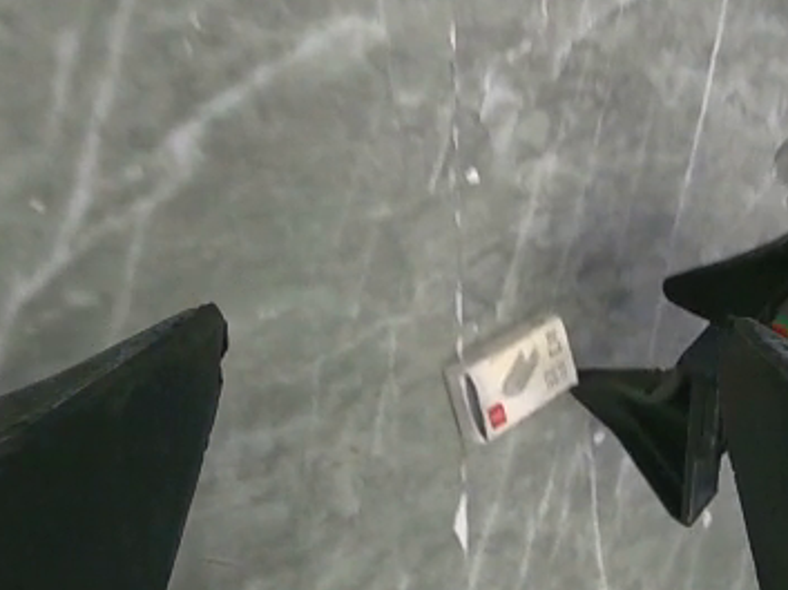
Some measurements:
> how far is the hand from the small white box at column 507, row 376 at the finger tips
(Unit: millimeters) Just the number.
216
